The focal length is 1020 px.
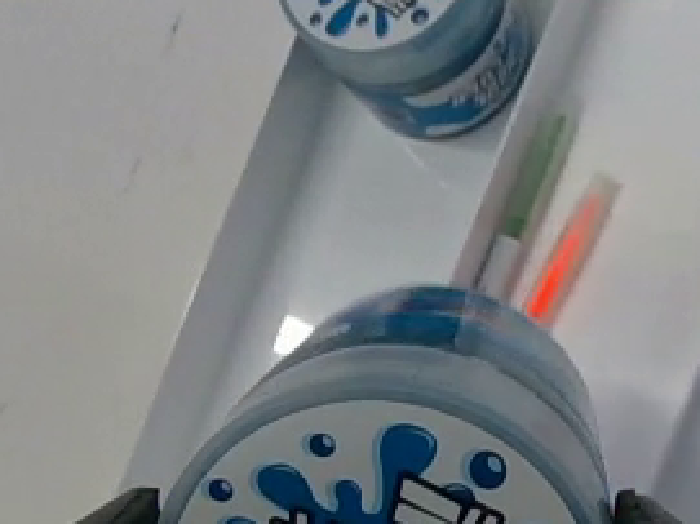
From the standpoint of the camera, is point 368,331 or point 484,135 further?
point 484,135

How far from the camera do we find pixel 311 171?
1.209 ft

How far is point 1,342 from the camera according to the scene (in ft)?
1.320

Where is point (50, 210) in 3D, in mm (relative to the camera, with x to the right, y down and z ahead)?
(-115, -19, 407)

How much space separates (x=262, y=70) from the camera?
1.273 ft

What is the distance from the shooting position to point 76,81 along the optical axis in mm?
416

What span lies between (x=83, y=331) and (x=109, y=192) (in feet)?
0.177

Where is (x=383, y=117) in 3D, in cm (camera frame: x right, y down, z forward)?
(1.2, -4.7, 34.1)

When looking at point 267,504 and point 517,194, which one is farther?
point 517,194

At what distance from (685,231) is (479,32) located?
0.297ft

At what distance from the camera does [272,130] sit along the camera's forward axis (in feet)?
1.144

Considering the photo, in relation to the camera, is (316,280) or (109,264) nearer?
(316,280)

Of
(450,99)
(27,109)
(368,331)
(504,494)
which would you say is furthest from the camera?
(27,109)

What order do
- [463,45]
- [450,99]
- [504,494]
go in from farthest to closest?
1. [450,99]
2. [463,45]
3. [504,494]

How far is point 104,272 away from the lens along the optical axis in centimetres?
39.3

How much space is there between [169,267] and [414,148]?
102 millimetres

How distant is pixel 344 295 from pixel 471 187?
5.7 centimetres

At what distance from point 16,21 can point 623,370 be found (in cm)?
28.0

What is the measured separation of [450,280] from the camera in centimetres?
32.2

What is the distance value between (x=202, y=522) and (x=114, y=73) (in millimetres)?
306

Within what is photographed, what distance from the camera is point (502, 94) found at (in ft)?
1.114

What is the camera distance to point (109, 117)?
40.7 centimetres

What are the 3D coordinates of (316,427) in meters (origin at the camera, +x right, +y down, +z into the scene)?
(-0.004, 0.021, 0.126)
